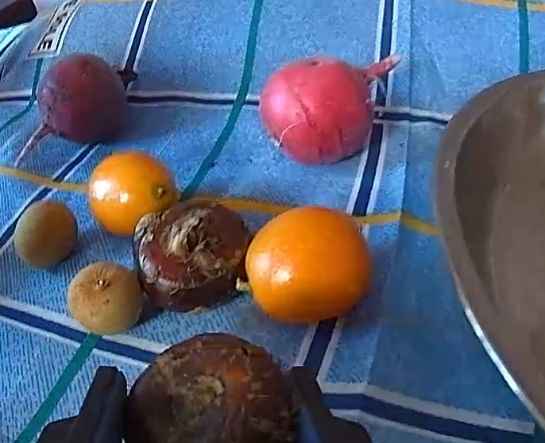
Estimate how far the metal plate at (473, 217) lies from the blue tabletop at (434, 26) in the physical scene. 0.134 metres
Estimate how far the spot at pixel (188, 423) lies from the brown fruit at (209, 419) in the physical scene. 0.004 metres
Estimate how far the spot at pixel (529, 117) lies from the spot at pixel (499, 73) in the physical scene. 0.044 metres
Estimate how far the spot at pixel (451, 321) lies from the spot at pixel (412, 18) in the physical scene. 0.174 metres
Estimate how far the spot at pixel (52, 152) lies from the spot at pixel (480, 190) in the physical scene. 0.228 metres
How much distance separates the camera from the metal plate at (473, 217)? 0.166 metres
